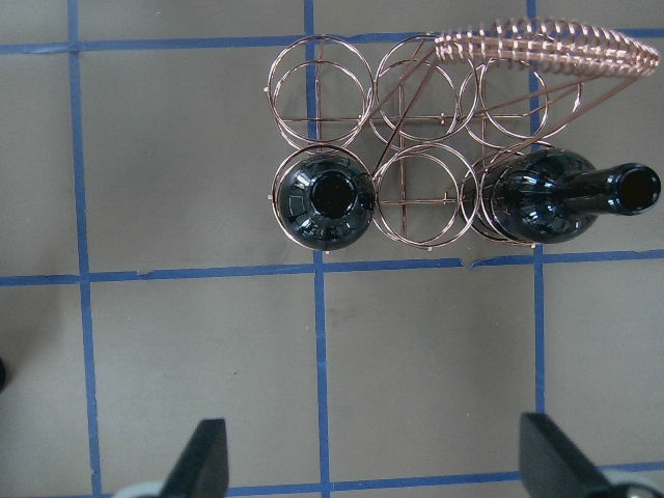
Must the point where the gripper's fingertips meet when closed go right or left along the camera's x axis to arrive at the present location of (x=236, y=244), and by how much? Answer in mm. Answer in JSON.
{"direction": "left", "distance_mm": 119}

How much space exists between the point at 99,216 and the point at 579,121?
52.0cm

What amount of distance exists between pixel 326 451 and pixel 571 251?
13.54 inches

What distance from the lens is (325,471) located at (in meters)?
0.521

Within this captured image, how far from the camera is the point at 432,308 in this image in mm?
518

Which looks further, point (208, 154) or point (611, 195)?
point (208, 154)

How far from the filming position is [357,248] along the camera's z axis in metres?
0.512

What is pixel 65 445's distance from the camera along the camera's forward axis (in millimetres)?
509

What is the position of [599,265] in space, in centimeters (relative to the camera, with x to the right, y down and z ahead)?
(28.5, 2.1, 52.3)

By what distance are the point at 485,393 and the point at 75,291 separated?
45.2 centimetres

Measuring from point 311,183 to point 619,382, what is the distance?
0.465m

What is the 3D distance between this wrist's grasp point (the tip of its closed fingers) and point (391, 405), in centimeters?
38.2

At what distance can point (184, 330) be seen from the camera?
1.669 ft

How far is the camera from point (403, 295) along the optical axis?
0.516 m

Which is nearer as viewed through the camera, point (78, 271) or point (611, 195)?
point (611, 195)

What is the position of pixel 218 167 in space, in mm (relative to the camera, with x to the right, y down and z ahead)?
(-126, -82, 503)

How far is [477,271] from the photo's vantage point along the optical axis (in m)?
0.518

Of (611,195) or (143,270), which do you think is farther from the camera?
(143,270)

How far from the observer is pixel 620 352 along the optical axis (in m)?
0.528

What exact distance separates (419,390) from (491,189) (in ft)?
0.798

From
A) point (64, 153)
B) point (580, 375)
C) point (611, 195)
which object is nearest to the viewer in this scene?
point (611, 195)

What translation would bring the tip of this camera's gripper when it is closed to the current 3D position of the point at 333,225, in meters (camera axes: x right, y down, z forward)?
(-0.014, -0.074, 0.174)

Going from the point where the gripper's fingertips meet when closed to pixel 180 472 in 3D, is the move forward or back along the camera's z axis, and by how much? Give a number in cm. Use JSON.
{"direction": "back", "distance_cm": 4.6}

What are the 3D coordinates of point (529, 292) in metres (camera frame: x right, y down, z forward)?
(0.208, 0.050, 0.521)

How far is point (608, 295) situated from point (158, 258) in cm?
48.8

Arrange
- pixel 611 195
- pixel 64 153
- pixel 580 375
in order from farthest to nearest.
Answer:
pixel 580 375 > pixel 64 153 > pixel 611 195

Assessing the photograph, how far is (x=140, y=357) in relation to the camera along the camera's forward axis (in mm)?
508
